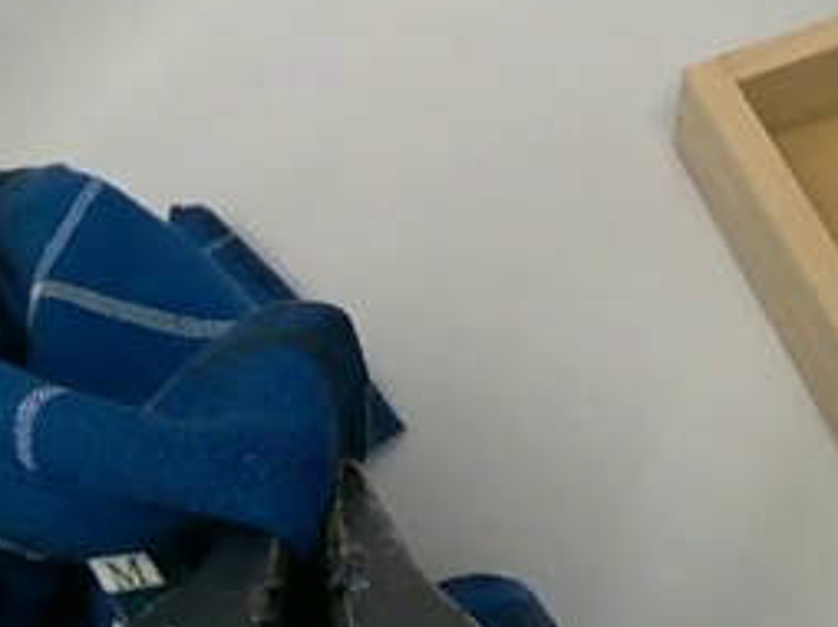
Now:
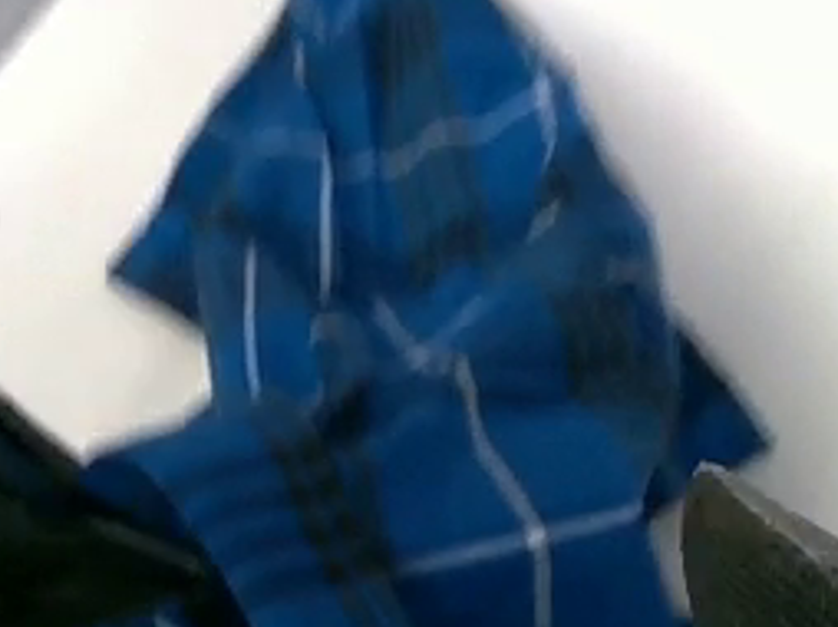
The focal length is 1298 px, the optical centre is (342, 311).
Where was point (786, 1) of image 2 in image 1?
out of view
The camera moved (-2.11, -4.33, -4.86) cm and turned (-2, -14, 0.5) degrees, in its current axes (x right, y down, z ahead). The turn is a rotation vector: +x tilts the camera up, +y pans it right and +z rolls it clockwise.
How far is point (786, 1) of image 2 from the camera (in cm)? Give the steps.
In image 1: out of view, so can't triangulate
Depth ≈ 64.8 cm
